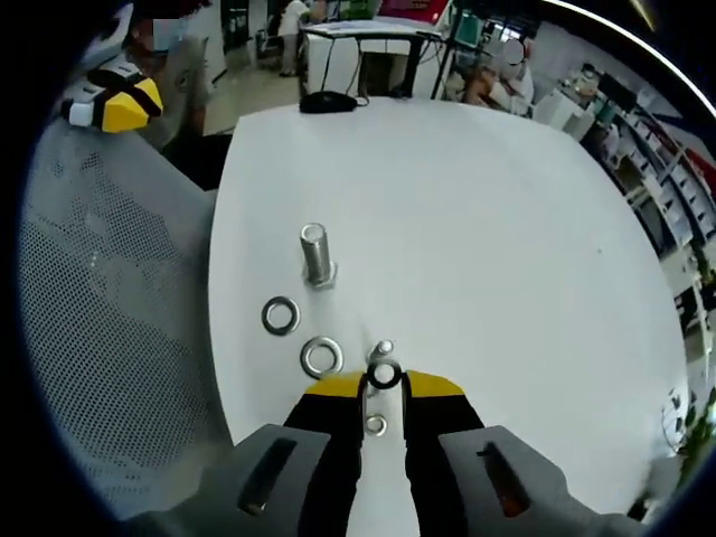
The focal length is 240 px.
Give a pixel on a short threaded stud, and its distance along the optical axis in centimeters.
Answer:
[383,350], 13.8 centimeters

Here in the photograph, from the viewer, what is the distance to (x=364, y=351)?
0.641 ft

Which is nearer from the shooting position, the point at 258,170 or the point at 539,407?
the point at 539,407

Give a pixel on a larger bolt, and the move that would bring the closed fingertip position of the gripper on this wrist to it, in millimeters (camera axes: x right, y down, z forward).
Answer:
(316, 254), offset (-54, -67, 45)

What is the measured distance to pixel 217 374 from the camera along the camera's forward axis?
167mm

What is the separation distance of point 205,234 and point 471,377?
1.116 ft

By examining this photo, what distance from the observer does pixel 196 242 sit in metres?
0.226

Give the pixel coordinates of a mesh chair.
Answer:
[123,291]

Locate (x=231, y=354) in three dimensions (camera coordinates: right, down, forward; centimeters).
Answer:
(-12.9, 7.7, 17.8)

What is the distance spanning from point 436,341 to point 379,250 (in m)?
0.108

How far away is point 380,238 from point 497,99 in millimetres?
2144

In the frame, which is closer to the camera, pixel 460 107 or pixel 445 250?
pixel 445 250

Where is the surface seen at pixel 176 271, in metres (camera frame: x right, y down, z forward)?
(-0.212, 0.001, 0.190)

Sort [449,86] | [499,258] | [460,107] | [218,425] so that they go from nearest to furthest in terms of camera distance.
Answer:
[218,425]
[499,258]
[460,107]
[449,86]

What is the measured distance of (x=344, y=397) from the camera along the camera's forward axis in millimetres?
83

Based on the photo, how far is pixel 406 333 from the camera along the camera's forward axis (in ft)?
0.678

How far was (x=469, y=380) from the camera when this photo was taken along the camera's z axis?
0.190 metres

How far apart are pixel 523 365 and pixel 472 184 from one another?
0.258 meters

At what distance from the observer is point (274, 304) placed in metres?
0.204

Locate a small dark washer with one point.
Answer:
(383, 377)

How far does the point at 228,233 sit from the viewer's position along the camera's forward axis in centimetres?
23.6
